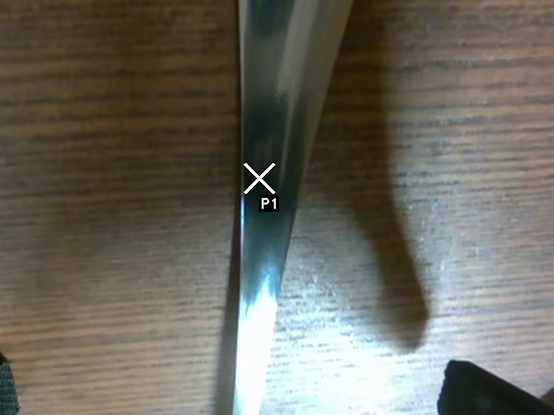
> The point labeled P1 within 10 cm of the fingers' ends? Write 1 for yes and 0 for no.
1
